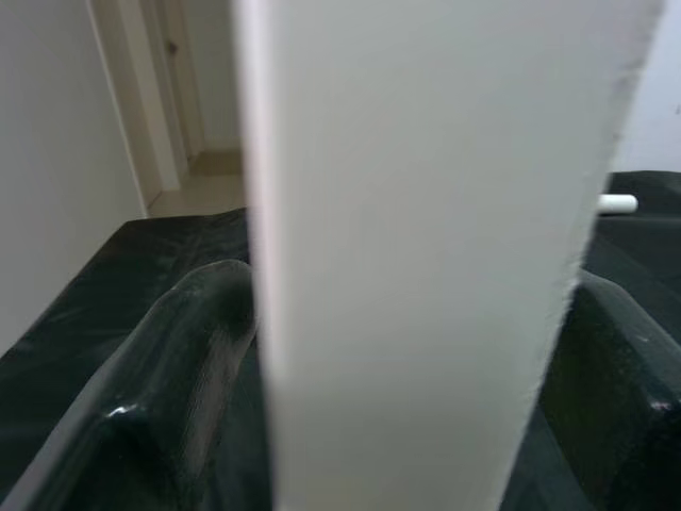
Input: From this vantage point, how far off is the point at (392,364) (cm)? No need to be exact. Number only.
Output: 6
Input: Does the point at (372,106) or the point at (413,487) sit farther from the camera?
Output: point at (413,487)
Input: Depth to the point at (607,289), please. [cm] No need to be exact. Number only.
Output: 7
Input: Quick check: how far is the point at (607,289) from the point at (413,487) (cm)? No need to be exact. Number only.
Output: 5
Input: what depth is the point at (396,415) at
[cm] No need to be exact. Number only.
Output: 7
Input: How far does the camera sit from the point at (168,318) (cm)? No need to be exact. Number only.
Output: 7
Input: Give me the range from the camera to the point at (586,315). [cm] No need to be exact. Number only.
Output: 7
Input: How much distance lies between the point at (396,415) and the point at (372,106), point to point (cm)? No need to be exact. Number only.
Output: 5
